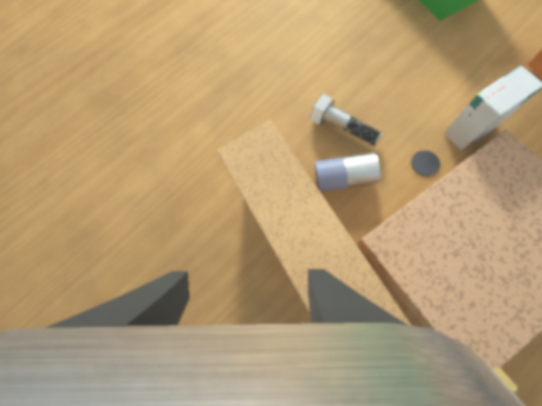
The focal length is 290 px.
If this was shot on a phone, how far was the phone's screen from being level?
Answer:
16 deg
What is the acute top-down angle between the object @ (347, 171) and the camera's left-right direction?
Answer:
6 deg
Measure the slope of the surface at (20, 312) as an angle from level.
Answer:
0 deg
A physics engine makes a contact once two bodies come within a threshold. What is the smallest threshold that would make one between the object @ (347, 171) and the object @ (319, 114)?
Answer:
0.8 centimeters
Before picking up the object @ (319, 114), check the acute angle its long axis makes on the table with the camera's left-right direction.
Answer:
36 deg
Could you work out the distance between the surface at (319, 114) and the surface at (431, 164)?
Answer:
10.6 centimeters
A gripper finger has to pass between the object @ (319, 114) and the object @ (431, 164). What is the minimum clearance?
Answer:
3.2 centimeters
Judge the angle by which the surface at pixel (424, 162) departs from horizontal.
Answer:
0 deg
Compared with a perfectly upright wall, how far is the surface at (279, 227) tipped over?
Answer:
90 deg
